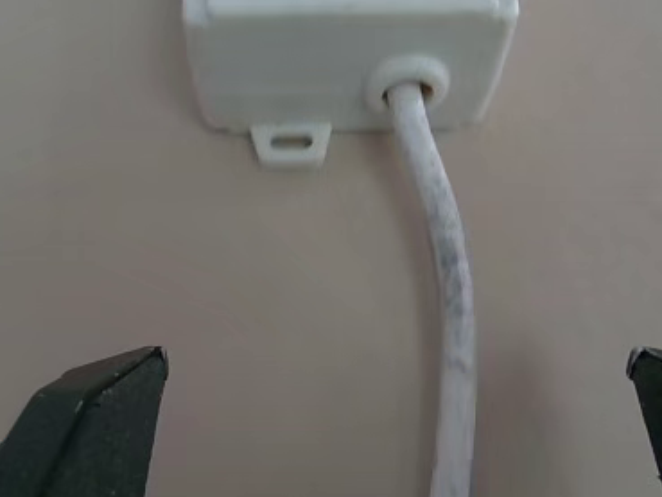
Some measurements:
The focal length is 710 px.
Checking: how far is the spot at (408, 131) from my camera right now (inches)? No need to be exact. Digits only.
5
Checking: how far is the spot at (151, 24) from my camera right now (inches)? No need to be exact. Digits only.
7
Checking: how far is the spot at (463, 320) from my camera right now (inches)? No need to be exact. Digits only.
5
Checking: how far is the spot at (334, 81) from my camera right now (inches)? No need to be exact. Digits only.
6
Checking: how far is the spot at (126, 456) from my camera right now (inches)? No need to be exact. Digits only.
3
